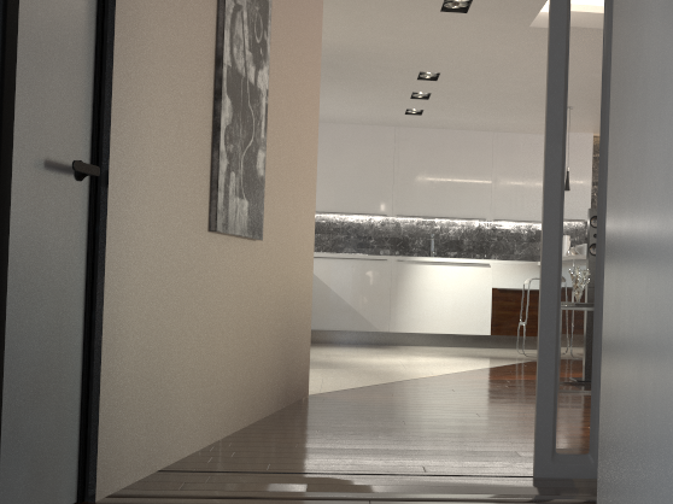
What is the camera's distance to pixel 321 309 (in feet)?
38.8

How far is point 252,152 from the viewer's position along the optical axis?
477 centimetres

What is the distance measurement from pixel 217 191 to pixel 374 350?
6792 mm

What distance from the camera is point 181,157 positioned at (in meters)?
3.91

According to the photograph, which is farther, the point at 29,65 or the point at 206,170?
the point at 206,170

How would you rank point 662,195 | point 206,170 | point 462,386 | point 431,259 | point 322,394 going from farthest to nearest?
point 431,259 > point 462,386 > point 322,394 > point 206,170 > point 662,195

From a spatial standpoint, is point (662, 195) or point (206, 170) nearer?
point (662, 195)

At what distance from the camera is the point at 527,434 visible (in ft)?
15.9

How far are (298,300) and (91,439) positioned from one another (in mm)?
2811

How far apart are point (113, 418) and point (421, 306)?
8.63 meters

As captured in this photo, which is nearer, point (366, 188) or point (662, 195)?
point (662, 195)

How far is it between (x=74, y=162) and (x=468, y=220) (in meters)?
9.57

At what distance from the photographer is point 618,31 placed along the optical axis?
1.49 metres

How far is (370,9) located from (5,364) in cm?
485

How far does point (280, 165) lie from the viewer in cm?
544

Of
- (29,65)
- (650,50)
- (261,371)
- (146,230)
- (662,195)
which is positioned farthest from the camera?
(261,371)

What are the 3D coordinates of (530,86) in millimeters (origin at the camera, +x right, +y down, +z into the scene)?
(1732, -1486, 9391)

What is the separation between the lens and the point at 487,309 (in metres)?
11.8

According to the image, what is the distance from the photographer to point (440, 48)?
814 centimetres

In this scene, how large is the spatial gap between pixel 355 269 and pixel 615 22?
10.3 meters

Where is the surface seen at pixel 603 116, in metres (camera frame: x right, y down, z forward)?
(0.97, -0.49, 3.77)

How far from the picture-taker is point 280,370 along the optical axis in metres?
5.59

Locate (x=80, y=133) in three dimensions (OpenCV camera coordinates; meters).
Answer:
(-0.72, -0.34, 3.16)
